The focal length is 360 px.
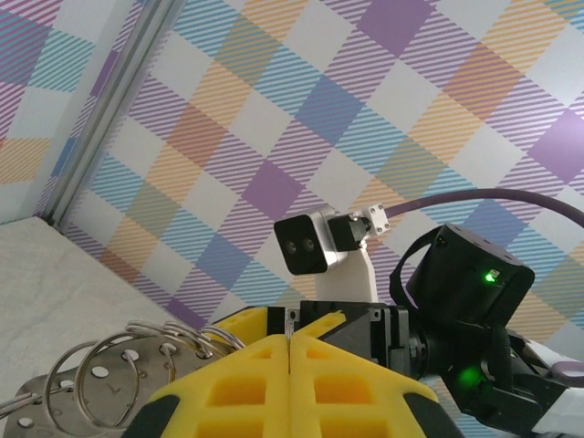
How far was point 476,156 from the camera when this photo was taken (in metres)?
0.599

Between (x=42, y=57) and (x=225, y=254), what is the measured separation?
0.426 m

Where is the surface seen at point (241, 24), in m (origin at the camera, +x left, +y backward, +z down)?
(0.078, -0.607, -0.334)

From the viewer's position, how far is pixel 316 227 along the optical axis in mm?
226

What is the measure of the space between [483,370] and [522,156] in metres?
0.466

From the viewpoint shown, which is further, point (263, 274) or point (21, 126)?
point (263, 274)

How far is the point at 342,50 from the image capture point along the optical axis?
593mm

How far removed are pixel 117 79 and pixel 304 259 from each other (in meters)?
0.573

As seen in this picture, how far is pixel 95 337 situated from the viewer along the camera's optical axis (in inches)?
21.14

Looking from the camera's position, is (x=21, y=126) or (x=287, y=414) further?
(x=21, y=126)

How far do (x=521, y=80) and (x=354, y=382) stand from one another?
2.158 feet

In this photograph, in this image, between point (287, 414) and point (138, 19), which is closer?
point (287, 414)

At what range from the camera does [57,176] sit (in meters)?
0.681

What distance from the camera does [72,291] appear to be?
58.2 cm

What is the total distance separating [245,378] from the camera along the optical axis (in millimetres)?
71

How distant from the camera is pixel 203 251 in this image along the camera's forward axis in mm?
718

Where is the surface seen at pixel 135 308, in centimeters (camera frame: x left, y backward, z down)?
(26.9, -63.5, 15.8)
